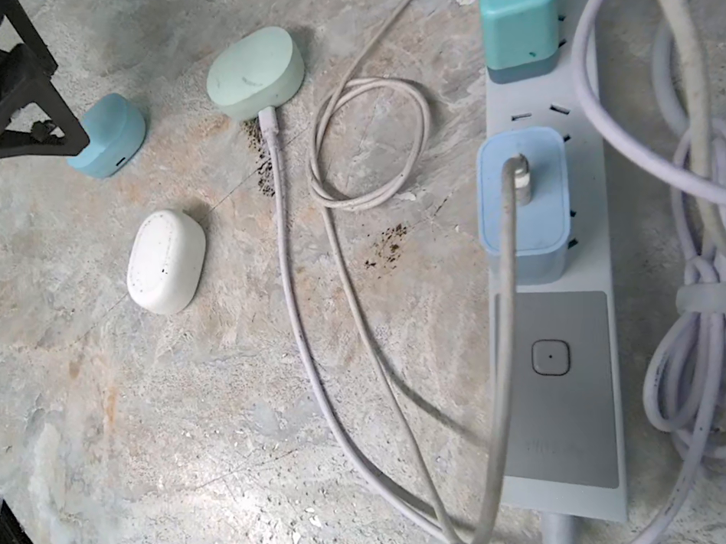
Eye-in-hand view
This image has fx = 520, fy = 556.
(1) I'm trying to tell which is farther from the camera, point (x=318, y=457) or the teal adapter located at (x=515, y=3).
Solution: point (x=318, y=457)
